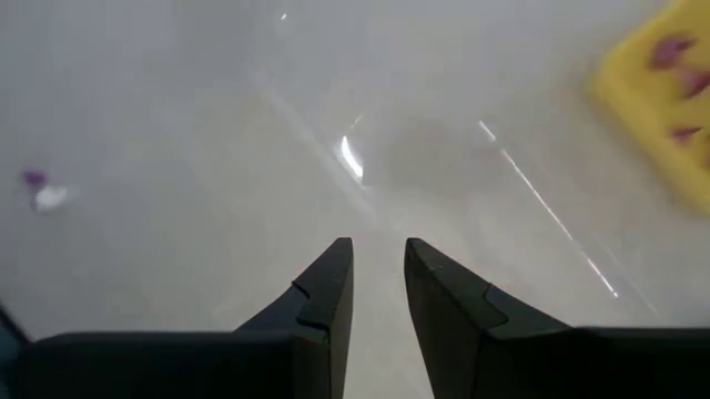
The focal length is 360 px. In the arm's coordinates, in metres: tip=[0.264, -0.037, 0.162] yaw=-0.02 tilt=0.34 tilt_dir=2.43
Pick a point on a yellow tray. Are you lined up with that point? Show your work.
Yellow tray: pixel (666, 100)
Where the gripper would land: (424, 193)
Offset right in the picture ≈ 0.146 m
Offset up in the picture ≈ 0.064 m
Picture right, in the arm's axes = (cos(yaw), sin(yaw)) = (cos(-0.02), sin(-0.02)) = (1.000, -0.020)
Picture up, in the arm's axes = (-sin(yaw), cos(yaw)) = (0.020, 1.000)
Move = offset right · picture right + offset up · picture up = 0.146 · (1.000, -0.020) + 0.064 · (0.020, 1.000) = (0.147, 0.061) m
Target = tip + move = (0.264, -0.037) + (0.147, 0.061) = (0.411, 0.024) m
Distance to move = √(0.147² + 0.061²) = 0.159 m
Lined up (within 0.02 m)? 0.159 ≥ 0.02, so no
